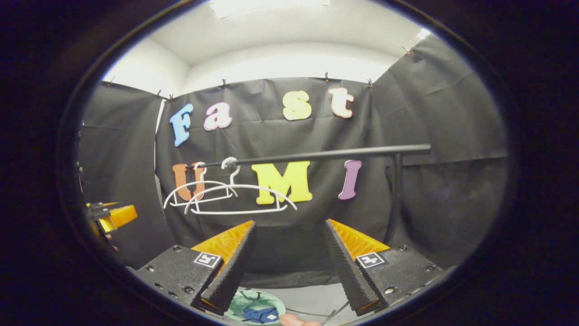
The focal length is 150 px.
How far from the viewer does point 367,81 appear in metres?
1.062

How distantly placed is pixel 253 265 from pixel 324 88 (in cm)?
171.5

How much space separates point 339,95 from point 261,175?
897mm

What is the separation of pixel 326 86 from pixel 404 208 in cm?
116.4

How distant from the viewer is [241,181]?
879 millimetres

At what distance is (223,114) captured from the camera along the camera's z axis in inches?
34.79

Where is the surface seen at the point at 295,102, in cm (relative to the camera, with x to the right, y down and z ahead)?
(3.1, -51.5, 93.7)

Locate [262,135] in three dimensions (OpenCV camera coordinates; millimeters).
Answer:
(-182, -225, 906)

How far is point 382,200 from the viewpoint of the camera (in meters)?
0.922

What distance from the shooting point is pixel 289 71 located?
39.42 inches

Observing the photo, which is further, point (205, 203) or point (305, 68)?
point (305, 68)

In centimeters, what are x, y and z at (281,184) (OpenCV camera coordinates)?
(-5.7, 12.7, 88.6)

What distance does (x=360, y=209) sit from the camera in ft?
3.062

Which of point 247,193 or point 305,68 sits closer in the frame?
point 247,193

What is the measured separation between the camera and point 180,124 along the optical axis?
0.856 metres

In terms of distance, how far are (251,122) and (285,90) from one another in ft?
1.233

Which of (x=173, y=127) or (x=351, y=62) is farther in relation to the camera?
(x=351, y=62)

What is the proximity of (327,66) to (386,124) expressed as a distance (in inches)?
33.37

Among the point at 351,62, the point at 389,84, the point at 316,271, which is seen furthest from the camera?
the point at 351,62

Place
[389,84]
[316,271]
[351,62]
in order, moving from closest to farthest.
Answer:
[389,84] → [316,271] → [351,62]

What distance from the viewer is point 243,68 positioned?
98.1 centimetres

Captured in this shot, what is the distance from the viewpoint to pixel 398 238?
27.48 inches

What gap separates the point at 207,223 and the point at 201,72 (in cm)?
164.2
